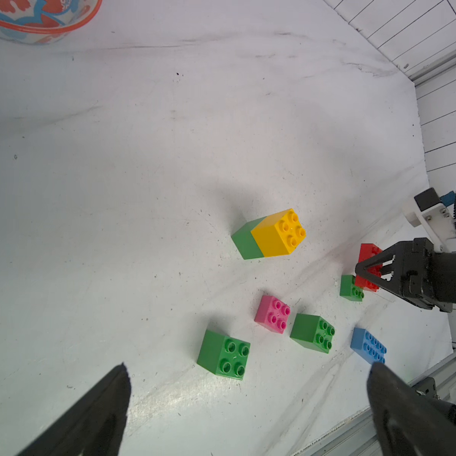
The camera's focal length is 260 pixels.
### After rotating the image 360 degrees, does the blue brick at pixel (363, 344) appear to the left of the pink cube at pixel (272, 314)?
a. yes b. no
b.

### Consider two claims. First: the blue brick at pixel (363, 344) is farther from the lens than the yellow cube at pixel (280, 233). Second: the yellow cube at pixel (280, 233) is farther from the lens than the blue brick at pixel (363, 344). Which one is correct, the first claim or the second claim?
a. the first claim b. the second claim
a.

### In the camera image, is it false that the pink cube at pixel (272, 314) isn't on the blue brick at pixel (363, 344)'s right?
a. yes b. no
b.

### Pushing it away from the image centre, which direction does the patterned bowl at pixel (3, 22) go: right or left?
a. left b. right
a.

